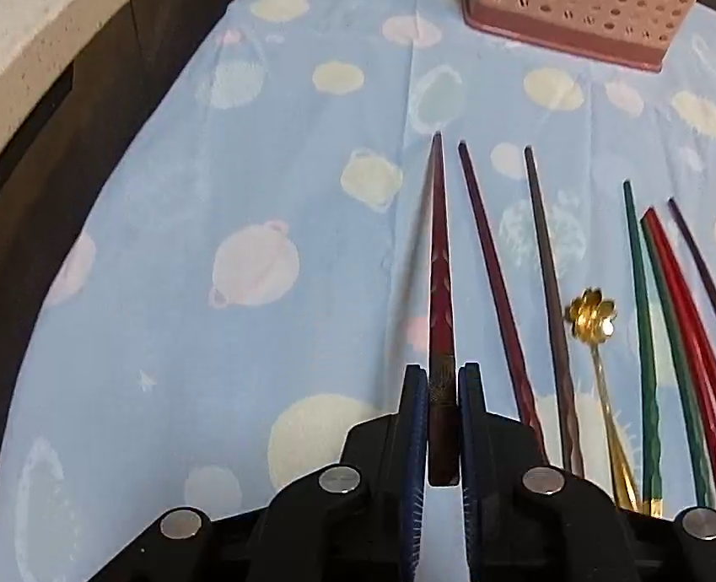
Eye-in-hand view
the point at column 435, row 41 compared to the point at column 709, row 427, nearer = The point at column 709, row 427
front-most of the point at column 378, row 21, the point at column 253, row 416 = The point at column 253, row 416
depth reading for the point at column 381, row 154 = 0.286 m
